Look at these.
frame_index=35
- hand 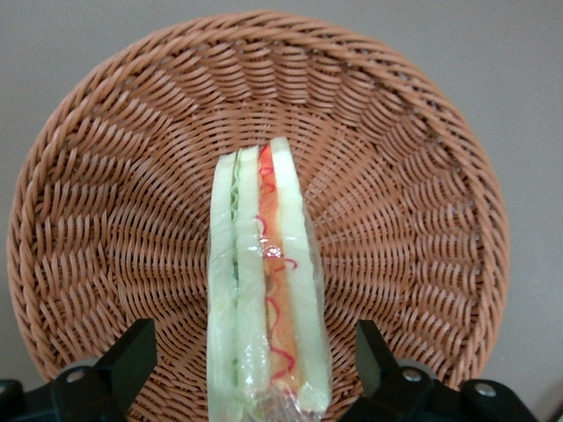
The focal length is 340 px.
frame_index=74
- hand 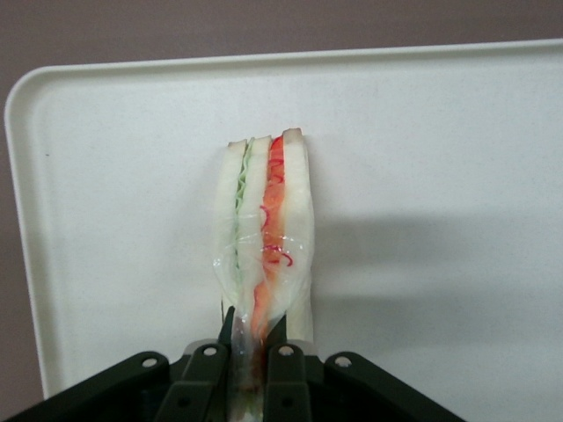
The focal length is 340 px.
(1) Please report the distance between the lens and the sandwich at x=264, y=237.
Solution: I'd estimate 14.9 cm.
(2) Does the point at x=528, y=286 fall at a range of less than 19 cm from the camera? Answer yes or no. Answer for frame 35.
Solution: no
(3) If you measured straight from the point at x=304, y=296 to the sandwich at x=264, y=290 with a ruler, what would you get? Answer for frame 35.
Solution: Looks like 1.8 cm.
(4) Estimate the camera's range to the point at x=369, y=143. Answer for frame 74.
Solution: Depth: 21.4 cm.
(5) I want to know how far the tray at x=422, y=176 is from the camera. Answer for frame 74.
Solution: About 21.5 cm.
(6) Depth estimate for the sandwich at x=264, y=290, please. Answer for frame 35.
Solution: I'd estimate 14.4 cm.
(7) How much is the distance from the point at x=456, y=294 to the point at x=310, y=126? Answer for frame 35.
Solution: Best guess: 14.0 cm.
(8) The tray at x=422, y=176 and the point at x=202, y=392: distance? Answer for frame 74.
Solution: Just about 18.1 cm.
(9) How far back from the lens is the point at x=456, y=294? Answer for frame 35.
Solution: The point at x=456, y=294 sits about 20.9 cm away.
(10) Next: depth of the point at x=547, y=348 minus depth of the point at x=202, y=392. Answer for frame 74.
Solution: The point at x=547, y=348 is farther by 13.7 cm.
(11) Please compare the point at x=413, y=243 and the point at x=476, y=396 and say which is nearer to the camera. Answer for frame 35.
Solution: The closer one is the point at x=476, y=396.
